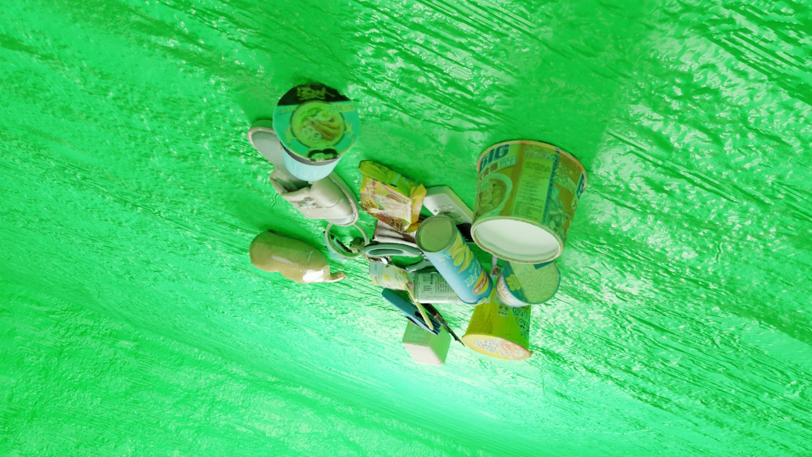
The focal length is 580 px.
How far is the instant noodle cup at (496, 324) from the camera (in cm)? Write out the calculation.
Opposite edges: (462, 336), (528, 336)
Real span ≈ 13.5 cm
Span in the image = 528 - 462 = 66 px
Distance = focal length · real span / span in the image = 580 · 13.5 / 66 = 118.6 cm
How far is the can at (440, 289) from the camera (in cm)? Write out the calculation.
Opposite edges: (414, 296), (457, 295)
Real span ≈ 8.2 cm
Span in the image = √((457 - 414)² + (296 - 295)²) = 43 px
Distance = focal length · real span / span in the image = 580 · 8.2 / 43 = 110.6 cm
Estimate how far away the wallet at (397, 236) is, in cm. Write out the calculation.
Opposite edges: (374, 233), (421, 252)
Real span ≈ 9.0 cm
Span in the image = √((421 - 374)² + (252 - 233)²) = 51 px
Distance = focal length · real span / span in the image = 580 · 9.0 / 51 = 102.4 cm
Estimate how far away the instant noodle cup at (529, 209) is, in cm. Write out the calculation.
Opposite edges: (529, 140), (529, 264)
Real span ≈ 16.5 cm
Span in the image = 264 - 140 = 124 px
Distance = focal length · real span / span in the image = 580 · 16.5 / 124 = 77.2 cm
